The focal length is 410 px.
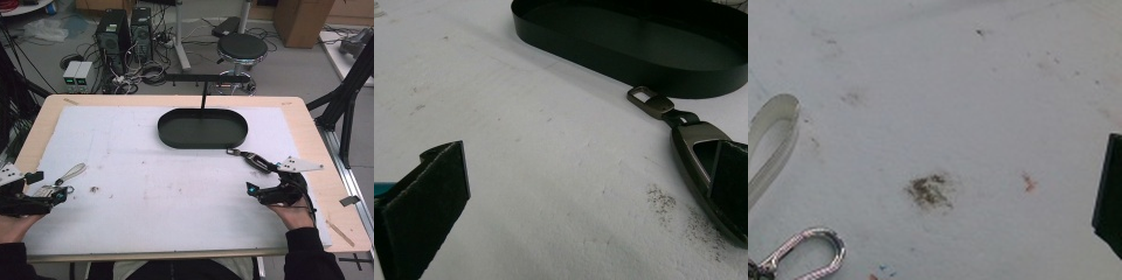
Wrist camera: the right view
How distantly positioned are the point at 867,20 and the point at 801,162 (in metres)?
0.142

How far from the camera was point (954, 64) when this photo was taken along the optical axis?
0.922ft

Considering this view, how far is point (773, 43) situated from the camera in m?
0.250

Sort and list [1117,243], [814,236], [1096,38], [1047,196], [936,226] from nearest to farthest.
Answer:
1. [1117,243]
2. [814,236]
3. [936,226]
4. [1047,196]
5. [1096,38]

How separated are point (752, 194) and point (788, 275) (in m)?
0.040

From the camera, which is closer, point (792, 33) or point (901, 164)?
point (901, 164)

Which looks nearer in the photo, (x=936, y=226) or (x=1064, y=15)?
(x=936, y=226)

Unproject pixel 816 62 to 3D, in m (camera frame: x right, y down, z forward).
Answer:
(-0.074, -0.049, 0.247)

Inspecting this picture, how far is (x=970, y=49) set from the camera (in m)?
0.299

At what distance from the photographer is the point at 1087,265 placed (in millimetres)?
202

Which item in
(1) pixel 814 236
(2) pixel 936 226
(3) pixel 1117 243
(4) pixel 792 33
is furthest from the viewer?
(4) pixel 792 33

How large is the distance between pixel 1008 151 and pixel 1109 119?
8.4 cm

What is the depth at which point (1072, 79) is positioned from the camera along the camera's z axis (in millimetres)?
303

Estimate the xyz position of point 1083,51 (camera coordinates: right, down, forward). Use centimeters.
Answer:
(11.1, -6.8, 33.5)

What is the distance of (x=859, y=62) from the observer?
25.7 centimetres

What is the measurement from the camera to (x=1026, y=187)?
0.224 m

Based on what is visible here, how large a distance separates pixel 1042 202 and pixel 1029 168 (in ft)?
0.070

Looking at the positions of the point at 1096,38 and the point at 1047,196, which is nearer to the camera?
the point at 1047,196

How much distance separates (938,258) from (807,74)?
5.25 inches

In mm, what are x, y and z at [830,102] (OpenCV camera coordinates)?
(-60, -22, 227)

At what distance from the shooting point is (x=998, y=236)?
0.200m

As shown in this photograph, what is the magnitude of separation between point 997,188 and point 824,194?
0.289 feet

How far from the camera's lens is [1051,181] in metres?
0.232
